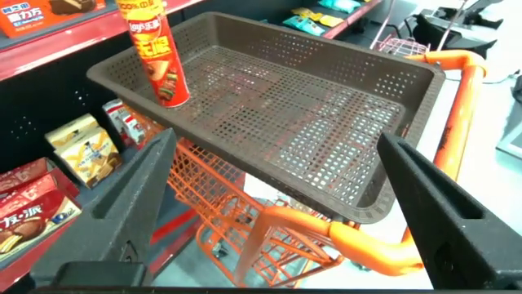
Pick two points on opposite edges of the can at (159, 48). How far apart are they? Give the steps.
Real size: about 6.0 cm
Edges: (140, 56), (174, 42)
Apparent size = sqrt((174 - 140)^2 + (56 - 42)^2) = 37 px
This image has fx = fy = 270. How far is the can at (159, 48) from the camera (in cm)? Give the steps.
Distance = focal length * real size / apparent size = 270 * 6.0 / 37 = 43.8 cm
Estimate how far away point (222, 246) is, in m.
1.033
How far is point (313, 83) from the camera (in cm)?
55.6
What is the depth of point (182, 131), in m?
0.382
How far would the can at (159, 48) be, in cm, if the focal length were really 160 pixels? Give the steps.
Distance = focal length * real size / apparent size = 160 * 6.0 / 37 = 25.9 cm
